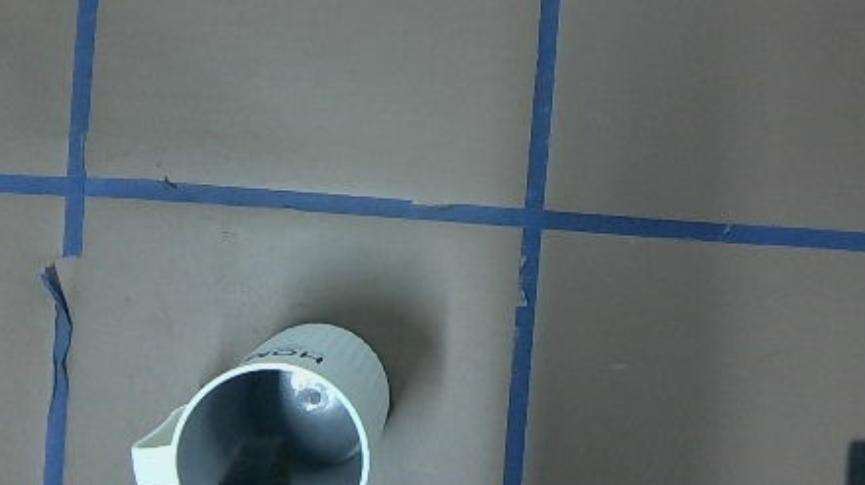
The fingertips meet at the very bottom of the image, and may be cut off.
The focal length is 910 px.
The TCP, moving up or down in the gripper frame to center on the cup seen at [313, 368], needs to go 2.6 in down.
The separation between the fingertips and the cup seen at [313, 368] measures 9.7 in.
